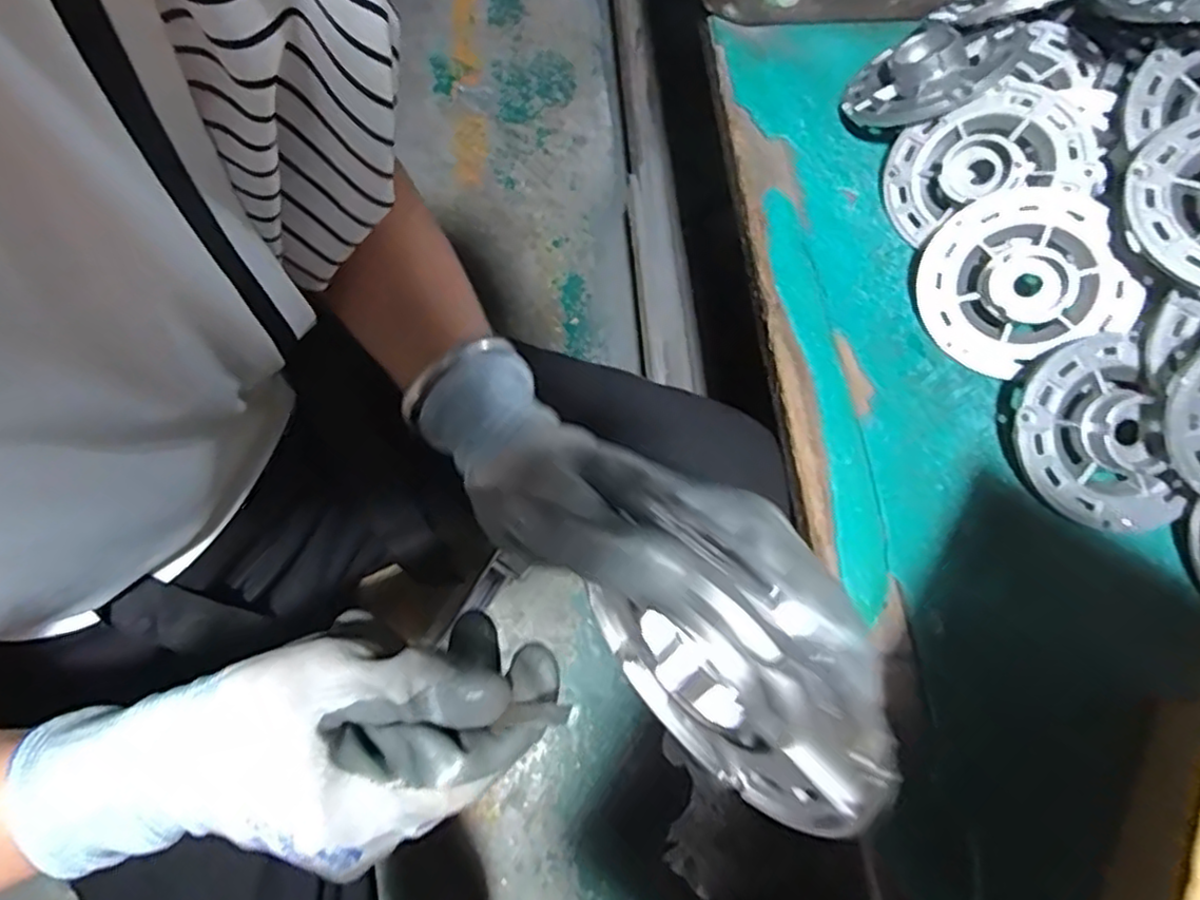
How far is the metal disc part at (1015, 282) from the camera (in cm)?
41.6
